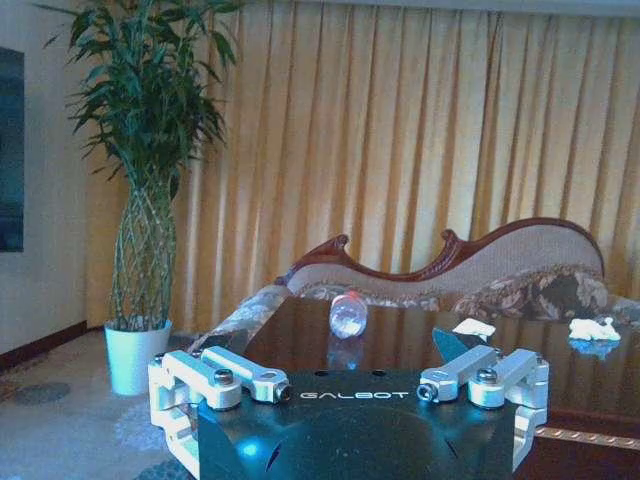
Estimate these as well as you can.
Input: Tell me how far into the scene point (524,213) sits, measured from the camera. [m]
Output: 2.57 meters
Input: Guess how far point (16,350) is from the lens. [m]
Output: 2.25 meters
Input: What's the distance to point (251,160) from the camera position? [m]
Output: 2.67 meters
